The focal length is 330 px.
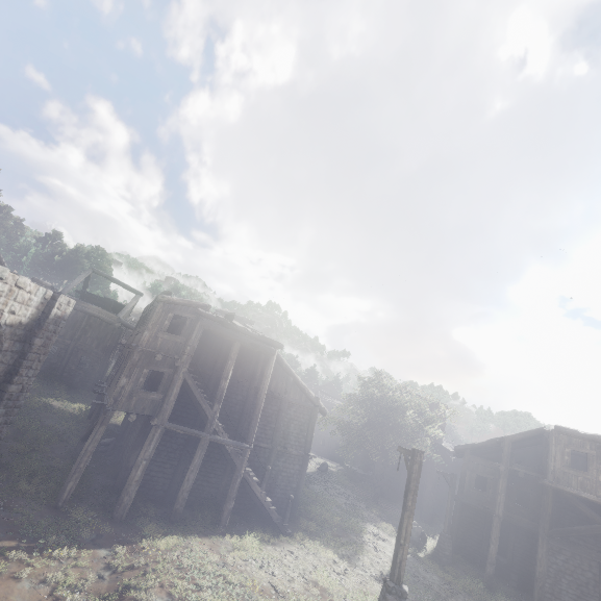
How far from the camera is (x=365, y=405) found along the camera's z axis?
100 ft

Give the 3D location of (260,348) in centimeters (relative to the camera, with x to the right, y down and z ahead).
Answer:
(-221, 264, 1848)

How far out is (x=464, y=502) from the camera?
2389 centimetres

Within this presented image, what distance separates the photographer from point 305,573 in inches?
582

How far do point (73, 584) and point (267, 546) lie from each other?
839 cm

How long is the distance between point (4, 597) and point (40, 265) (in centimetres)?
6907

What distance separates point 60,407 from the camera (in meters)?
21.3

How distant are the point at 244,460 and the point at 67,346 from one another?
58.7 ft

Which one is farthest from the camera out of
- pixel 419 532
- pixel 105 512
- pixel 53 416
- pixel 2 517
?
pixel 419 532

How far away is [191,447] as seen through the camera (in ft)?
58.9

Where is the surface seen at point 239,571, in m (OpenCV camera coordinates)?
(-2.35, 10.25, 12.97)

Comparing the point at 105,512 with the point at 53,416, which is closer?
the point at 105,512

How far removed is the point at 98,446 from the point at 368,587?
15.7 meters

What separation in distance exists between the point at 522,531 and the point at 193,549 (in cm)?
2239

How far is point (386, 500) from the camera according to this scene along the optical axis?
33.1 meters

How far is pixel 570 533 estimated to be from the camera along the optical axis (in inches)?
726

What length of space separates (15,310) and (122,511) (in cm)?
931

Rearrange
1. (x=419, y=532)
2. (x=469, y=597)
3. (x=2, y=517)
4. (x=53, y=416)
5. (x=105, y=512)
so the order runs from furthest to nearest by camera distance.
(x=419, y=532) → (x=53, y=416) → (x=469, y=597) → (x=105, y=512) → (x=2, y=517)

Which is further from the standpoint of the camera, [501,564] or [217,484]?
[501,564]

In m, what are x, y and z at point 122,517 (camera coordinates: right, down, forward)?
(-7.49, 9.08, 14.19)

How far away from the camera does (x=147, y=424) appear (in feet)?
56.1

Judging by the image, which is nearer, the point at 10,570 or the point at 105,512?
the point at 10,570

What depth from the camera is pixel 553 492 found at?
18.5m
